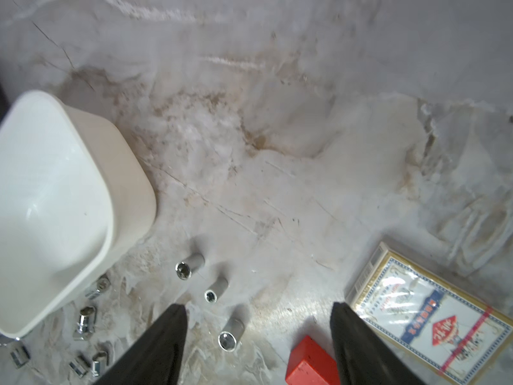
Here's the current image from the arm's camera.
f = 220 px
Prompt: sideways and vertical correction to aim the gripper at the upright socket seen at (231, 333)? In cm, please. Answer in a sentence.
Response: To point right at the upright socket seen at (231, 333), I need to shift 2.8cm left and 11.5cm down.

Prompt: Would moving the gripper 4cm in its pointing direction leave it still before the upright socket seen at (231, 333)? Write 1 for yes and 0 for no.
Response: 1

